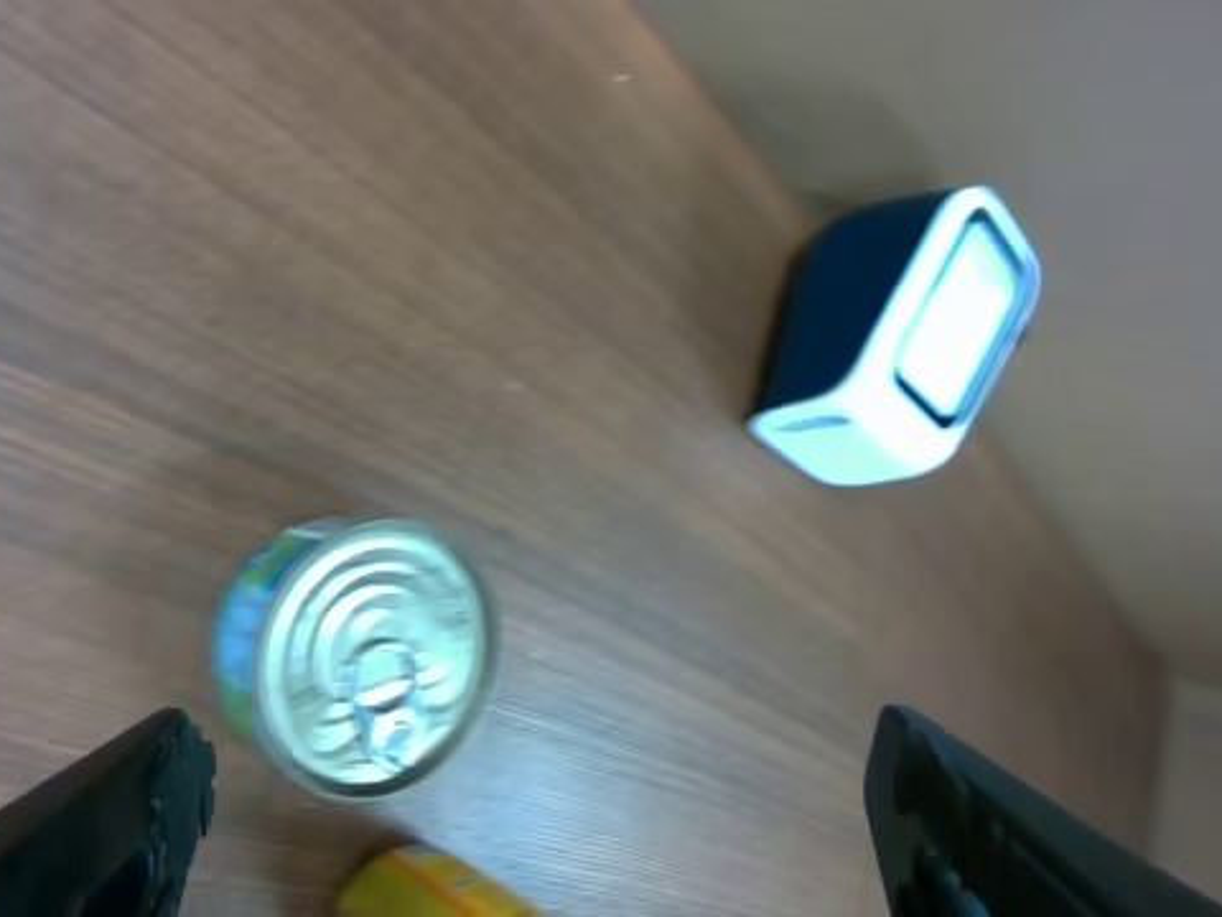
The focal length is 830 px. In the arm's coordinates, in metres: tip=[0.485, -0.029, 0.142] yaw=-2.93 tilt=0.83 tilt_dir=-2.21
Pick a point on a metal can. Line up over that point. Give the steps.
Metal can: pixel (360, 622)
Spot straight below the gripper: (154, 609)
Gap right in the image ≈ 0.043 m
Gap up in the image ≈ -0.003 m
Image right, in the arm's axes = (cos(yaw), sin(yaw)) = (cos(-2.93), sin(-2.93)) = (-0.978, -0.210)
Image up, in the arm's axes = (-sin(yaw), cos(yaw)) = (0.210, -0.978)
Move = gap right × image right + gap up × image up = 0.043 × (-0.978, -0.210) + (-0.003) × (0.210, -0.978) = (-0.043, -0.006) m
New position = tip + move = (0.485, -0.029) + (-0.043, -0.006) = (0.442, -0.035) m
Length of the move = √((-0.043)² + (-0.006)²) = 0.043 m
Lined up already (within 0.02 m)? 0.043 ≥ 0.02, so no
